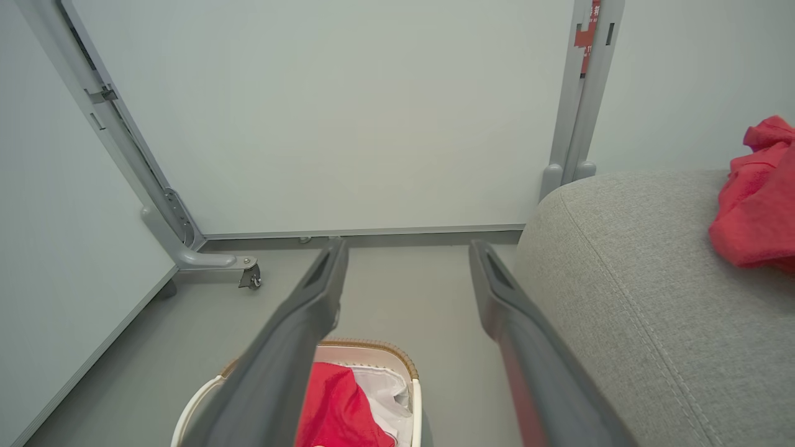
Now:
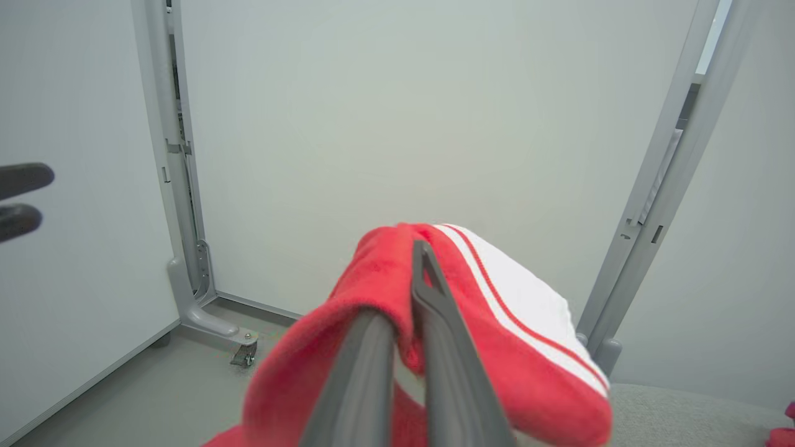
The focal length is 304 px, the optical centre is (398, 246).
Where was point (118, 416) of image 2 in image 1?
[153, 359]
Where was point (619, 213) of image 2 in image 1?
[568, 22]
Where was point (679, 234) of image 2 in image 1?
[632, 27]
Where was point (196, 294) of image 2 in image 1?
[185, 243]
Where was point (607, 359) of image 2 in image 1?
hidden
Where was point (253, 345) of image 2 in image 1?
[255, 267]
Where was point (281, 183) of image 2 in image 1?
[219, 96]
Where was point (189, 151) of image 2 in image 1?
[114, 96]
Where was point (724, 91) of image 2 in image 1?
out of view
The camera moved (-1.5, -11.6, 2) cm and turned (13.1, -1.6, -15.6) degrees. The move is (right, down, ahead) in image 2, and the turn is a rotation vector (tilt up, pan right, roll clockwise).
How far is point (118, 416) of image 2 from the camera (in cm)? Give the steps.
Match in image 1: (153, 359)
Lens distortion: too large to triangulate
Estimated depth: about 61.7 cm
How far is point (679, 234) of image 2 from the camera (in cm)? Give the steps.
Match in image 1: (632, 27)
Lens distortion: too large to triangulate
Estimated depth: about 54.2 cm
